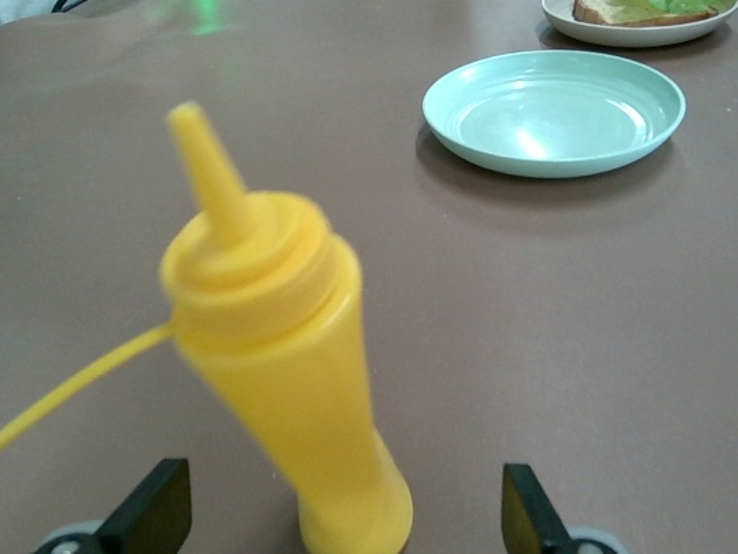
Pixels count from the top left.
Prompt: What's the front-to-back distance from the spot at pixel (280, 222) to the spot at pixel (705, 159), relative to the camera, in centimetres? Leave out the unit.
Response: 25.9

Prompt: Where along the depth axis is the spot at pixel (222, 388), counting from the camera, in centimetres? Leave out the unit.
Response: 12.3

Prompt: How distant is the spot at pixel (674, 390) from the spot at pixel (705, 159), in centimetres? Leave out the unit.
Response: 21.4

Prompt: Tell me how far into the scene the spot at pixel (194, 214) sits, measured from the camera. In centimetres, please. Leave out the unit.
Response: 40.5

